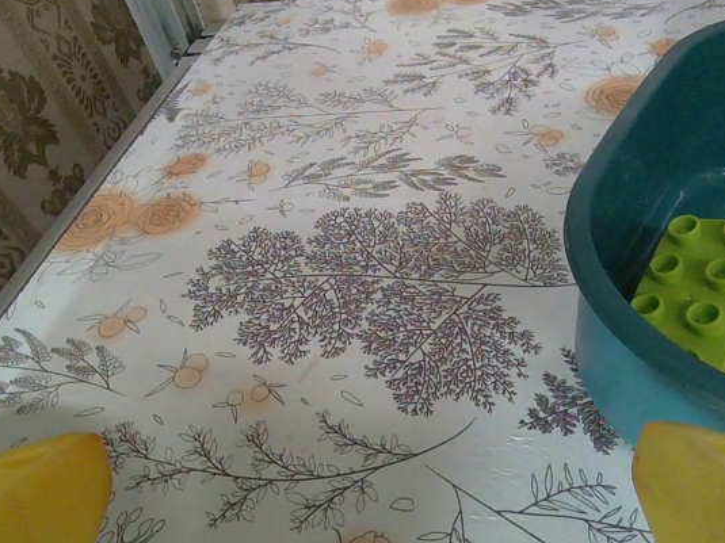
Of the surface at (311, 279) and the surface at (647, 482), the more distant from the viewpoint is the surface at (311, 279).
Of the two, the surface at (311, 111) and the surface at (695, 260), the one nearest the camera is the surface at (695, 260).
From the viewpoint of this photo, the surface at (164, 363) is 20.2 cm away.
Along the camera's viewing axis, the surface at (557, 332) is 18.5 cm out.
In camera coordinates, the surface at (564, 387) has a depth of 17.2 cm.
